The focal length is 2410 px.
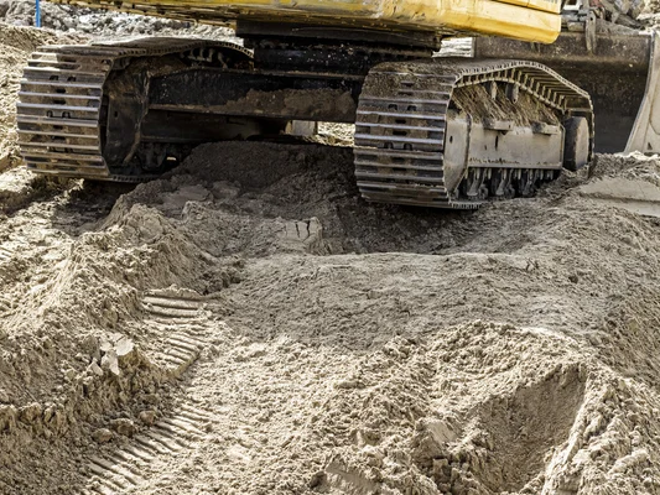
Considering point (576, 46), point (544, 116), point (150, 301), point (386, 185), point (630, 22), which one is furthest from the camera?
point (630, 22)

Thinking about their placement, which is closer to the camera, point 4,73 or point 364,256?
point 364,256

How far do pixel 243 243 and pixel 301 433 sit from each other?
174 inches

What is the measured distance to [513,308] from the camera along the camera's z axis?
10179 mm

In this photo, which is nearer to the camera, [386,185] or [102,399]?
[102,399]

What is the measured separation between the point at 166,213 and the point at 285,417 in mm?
5494

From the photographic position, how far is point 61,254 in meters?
12.5

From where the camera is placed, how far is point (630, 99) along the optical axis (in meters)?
21.8

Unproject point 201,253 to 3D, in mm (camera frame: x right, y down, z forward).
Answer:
(-633, 27, 11832)

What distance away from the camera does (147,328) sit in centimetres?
998

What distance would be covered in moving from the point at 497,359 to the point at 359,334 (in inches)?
31.8

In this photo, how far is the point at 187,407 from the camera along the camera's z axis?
8.91 metres

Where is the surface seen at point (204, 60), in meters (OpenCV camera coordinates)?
(-0.84, -1.26, 16.11)

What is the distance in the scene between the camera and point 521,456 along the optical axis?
827cm

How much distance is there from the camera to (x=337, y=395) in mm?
8603

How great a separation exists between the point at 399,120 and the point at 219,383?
4.89 meters

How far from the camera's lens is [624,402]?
8285 millimetres

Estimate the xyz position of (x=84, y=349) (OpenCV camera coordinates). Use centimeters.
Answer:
(-93, 39, 913)

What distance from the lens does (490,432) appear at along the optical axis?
27.5 ft

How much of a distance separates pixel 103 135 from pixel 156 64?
588 mm

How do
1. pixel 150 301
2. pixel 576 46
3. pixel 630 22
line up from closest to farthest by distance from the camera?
pixel 150 301, pixel 576 46, pixel 630 22

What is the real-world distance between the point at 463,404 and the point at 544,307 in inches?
68.0

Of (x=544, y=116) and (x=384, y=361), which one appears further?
(x=544, y=116)
